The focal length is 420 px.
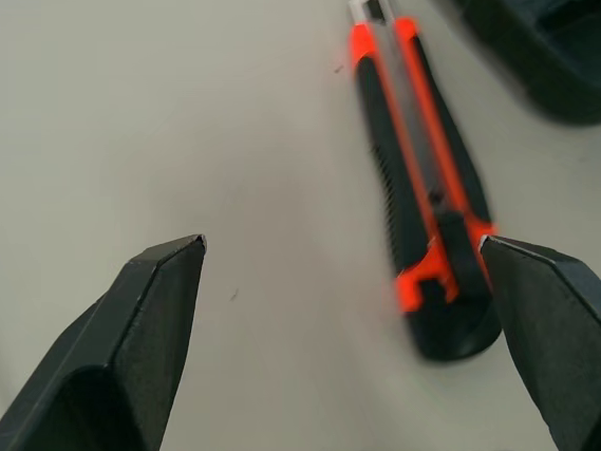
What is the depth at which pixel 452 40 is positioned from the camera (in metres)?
0.180

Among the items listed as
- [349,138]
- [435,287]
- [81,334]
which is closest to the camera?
[81,334]

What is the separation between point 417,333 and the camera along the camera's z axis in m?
0.135

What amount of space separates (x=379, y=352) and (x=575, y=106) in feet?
0.390

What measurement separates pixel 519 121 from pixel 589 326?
13.0 centimetres

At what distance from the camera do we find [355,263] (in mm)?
153

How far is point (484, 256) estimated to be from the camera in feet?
0.341

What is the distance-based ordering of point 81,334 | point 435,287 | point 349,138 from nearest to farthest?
point 81,334 < point 435,287 < point 349,138

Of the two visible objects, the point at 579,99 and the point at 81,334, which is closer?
the point at 81,334

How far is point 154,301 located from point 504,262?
0.073 m

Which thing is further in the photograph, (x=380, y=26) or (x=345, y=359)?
(x=380, y=26)

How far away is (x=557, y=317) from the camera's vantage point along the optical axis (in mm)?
71

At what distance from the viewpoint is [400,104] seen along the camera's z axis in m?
0.161

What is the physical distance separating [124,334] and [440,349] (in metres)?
0.103

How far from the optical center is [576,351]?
0.066 m

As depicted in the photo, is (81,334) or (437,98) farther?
(437,98)

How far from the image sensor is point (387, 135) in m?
0.155

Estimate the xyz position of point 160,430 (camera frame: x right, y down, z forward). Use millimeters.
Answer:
(-25, 36, 73)

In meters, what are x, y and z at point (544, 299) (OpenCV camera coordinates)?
(0.045, 0.014, 0.075)

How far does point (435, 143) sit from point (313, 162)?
47mm

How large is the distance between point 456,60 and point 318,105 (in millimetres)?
64

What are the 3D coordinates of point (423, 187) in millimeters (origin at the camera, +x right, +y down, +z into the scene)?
(44, -14, 150)

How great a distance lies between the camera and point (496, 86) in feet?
0.573
